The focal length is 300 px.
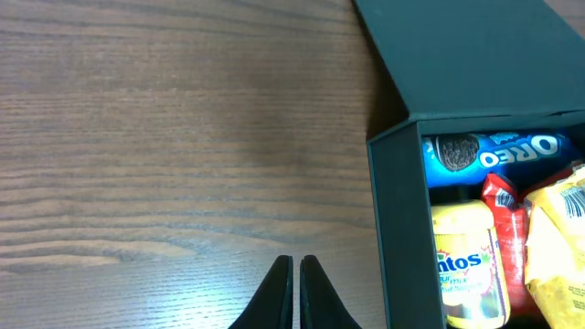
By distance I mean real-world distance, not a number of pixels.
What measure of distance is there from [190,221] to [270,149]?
0.299 feet

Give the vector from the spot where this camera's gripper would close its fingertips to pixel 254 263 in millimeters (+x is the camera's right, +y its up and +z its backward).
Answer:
(-33, -50, -157)

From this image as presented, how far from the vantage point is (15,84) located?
9.53 inches

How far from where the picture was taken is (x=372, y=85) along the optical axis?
0.285 m

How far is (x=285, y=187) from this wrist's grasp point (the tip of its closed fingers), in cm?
16.8

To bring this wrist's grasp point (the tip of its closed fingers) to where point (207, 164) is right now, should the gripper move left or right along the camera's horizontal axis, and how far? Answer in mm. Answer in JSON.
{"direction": "left", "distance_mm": 75}

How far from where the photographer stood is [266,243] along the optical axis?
0.255 meters

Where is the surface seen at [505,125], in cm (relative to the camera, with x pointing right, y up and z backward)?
(17.1, 3.2, -23.8)

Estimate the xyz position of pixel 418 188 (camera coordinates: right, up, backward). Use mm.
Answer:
(84, -17, -203)

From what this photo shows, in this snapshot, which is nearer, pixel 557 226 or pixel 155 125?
pixel 557 226

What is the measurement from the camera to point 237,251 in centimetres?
25.1

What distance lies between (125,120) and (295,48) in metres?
0.163

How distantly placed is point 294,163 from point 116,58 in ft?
0.589

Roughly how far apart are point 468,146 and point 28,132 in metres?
0.360

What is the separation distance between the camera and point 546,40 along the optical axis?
26.4cm

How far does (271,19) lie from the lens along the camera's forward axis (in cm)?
27.9

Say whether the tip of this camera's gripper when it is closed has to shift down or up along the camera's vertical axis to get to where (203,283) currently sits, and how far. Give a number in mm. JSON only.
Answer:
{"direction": "down", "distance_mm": 65}

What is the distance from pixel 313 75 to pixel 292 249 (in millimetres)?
159

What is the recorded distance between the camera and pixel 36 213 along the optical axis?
0.766 ft

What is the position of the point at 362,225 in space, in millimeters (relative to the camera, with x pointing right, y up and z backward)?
(61, -55, -269)

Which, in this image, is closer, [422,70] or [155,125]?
[422,70]

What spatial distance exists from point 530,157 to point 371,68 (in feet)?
0.518

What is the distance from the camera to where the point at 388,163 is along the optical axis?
245mm

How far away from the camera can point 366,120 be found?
0.280 m

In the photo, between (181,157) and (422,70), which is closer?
(422,70)
